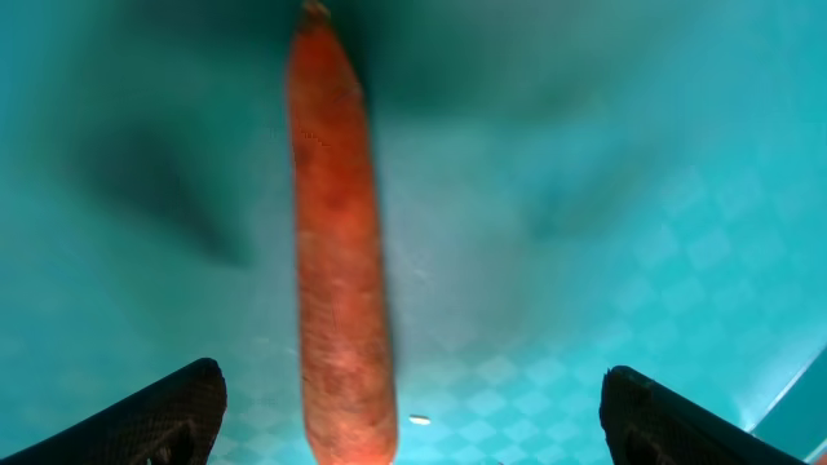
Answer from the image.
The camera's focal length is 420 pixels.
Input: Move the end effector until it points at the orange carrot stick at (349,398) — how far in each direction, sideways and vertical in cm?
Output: 1.6 centimeters to the left; 1.5 centimeters down.
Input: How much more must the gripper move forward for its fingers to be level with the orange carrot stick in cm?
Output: 0.9 centimeters.
